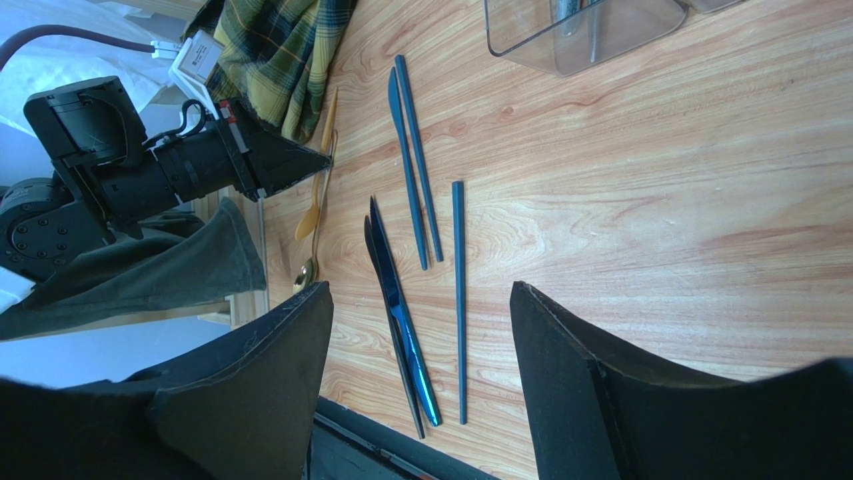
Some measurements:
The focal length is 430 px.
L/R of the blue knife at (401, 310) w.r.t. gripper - Left.
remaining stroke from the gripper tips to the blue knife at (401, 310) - 12 cm.
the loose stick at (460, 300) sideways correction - 3 cm to the right.
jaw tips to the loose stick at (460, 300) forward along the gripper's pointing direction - 9 cm.
